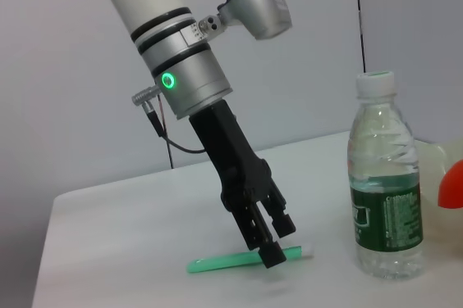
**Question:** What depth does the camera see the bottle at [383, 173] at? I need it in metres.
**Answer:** Approximately 0.410 metres.

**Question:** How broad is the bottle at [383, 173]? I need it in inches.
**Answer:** Looks like 2.3 inches.

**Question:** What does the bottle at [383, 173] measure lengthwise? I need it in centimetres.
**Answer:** I'd put the bottle at [383, 173] at 17.7 centimetres.

